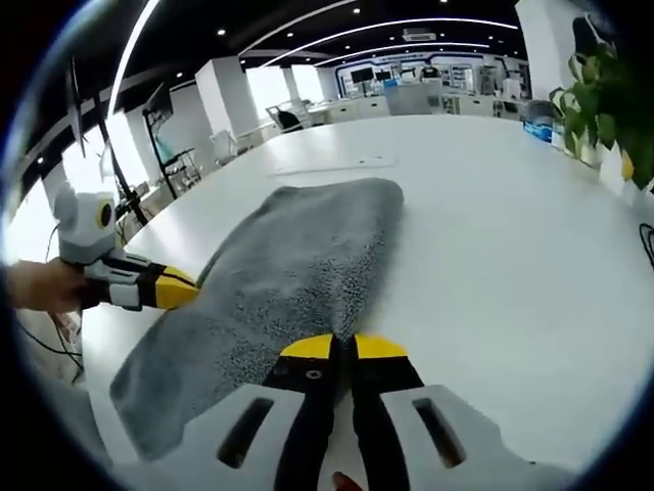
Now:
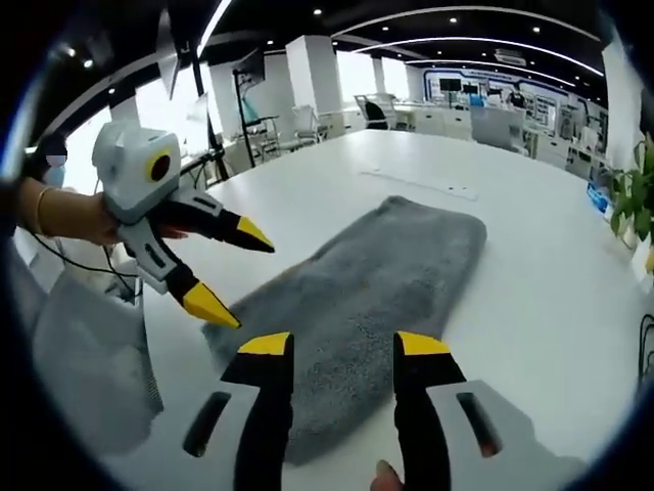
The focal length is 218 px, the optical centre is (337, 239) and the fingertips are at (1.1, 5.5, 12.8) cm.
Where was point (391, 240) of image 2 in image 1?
[281, 234]
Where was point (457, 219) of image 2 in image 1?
[357, 188]
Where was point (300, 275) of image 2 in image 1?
[186, 303]
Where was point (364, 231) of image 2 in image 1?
[248, 235]
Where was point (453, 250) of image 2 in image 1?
[357, 222]
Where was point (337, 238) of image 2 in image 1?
[220, 251]
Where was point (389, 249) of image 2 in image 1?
[281, 243]
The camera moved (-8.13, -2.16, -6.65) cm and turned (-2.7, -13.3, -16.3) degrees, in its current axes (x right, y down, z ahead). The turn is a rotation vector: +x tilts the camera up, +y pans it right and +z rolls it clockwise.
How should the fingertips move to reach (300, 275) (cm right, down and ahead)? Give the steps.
Match in image 1: (186, 303)
Lens distortion: too large to triangulate
Estimated depth ≈ 25.0 cm
Right of the camera = (x − centre x) × depth / focal length = (300 − 337) × 25.0 / 218 = -4.2 cm
Down from the camera = (y − centre y) × depth / focal length = (275 − 239) × 25.0 / 218 = 4.1 cm
From the fingertips = (right, down, depth) − fingertips = (-4.2, 4.1, 25.0) − (1.1, 5.5, 12.8) = (-5.3, -1.4, 12.2) cm
Would the fingertips close on that exact spot? no
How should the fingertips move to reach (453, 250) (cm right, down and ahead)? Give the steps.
Match in image 1: (357, 222)
Lens distortion: too large to triangulate
Estimated depth ≈ 24.7 cm
Right of the camera ≈ 14.6 cm
Down from the camera ≈ 1.3 cm
From the fingertips = (right, down, depth) − fingertips = (14.6, 1.3, 24.7) − (1.1, 5.5, 12.8) = (13.5, -4.2, 11.9) cm
Would the fingertips close on that exact spot? no
